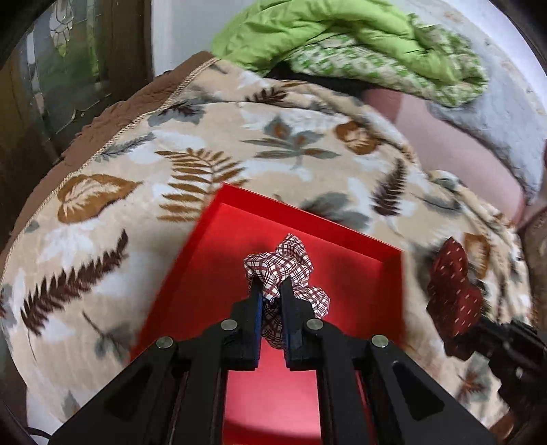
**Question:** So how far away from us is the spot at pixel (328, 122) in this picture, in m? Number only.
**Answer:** 0.403

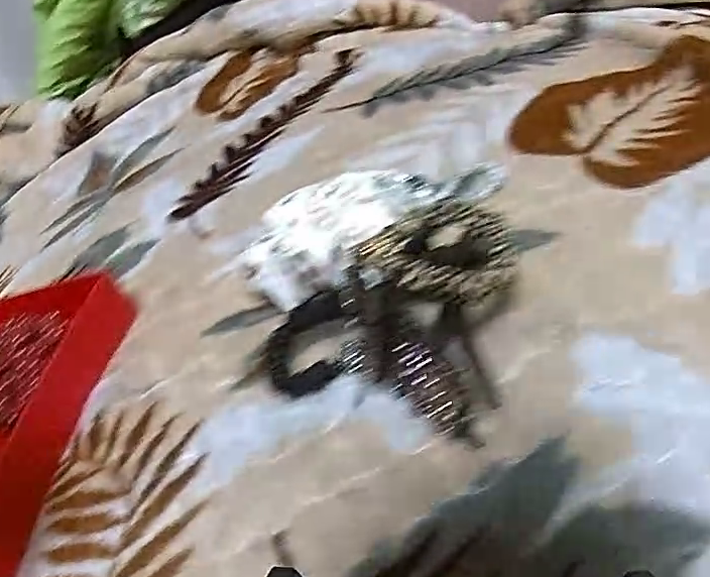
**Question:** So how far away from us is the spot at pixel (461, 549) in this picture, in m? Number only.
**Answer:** 0.176

